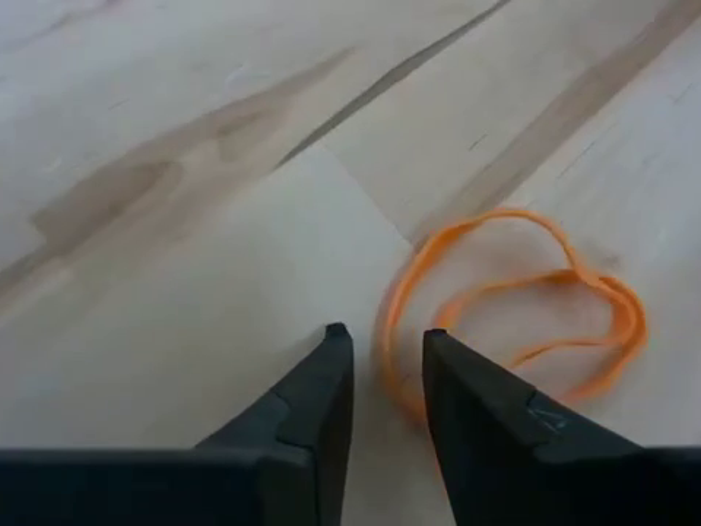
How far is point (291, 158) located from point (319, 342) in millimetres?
45

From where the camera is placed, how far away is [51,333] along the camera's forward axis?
0.094m

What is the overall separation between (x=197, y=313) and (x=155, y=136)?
0.042 metres

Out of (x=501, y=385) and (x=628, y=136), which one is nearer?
(x=501, y=385)

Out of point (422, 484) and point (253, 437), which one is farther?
point (422, 484)

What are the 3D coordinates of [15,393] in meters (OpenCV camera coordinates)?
(-0.066, 0.026, 0.091)

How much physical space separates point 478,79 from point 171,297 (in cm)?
10.1

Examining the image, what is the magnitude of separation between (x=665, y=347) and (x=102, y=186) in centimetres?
15.2

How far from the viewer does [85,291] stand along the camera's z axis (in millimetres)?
97

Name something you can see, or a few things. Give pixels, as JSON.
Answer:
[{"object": "thin orange rubber band", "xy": [516, 316]}]

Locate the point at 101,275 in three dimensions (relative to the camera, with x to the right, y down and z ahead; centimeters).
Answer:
(-5.3, 0.3, 9.9)

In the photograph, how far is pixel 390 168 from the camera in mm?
122

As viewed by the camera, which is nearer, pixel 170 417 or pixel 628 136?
pixel 170 417

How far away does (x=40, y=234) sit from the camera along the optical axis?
0.097 meters

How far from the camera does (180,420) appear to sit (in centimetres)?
9.8

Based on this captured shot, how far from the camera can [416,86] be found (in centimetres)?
12.8

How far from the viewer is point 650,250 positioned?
13.9 cm

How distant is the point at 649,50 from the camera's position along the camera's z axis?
0.155m
